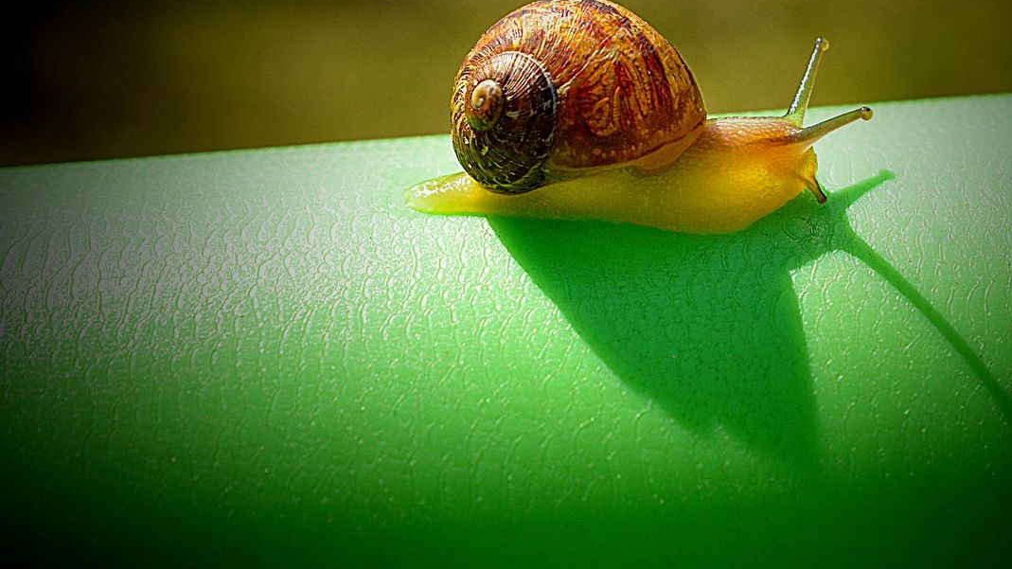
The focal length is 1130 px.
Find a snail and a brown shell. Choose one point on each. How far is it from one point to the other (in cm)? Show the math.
Snail: pixel (612, 131), depth: about 12.8 cm
Brown shell: pixel (570, 96), depth: about 12.7 cm
Gap across the image: about 0.6 cm
Depth gap = 12.8 - 12.7 = 0.1 cm
Distance = sqrt(gap across the image^2 + depth gap^2) = sqrt(0.6^2 + 0.1^2) = 0.6 cm
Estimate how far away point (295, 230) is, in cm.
13.2
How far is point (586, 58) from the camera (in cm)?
12.7
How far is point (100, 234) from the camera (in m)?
0.13
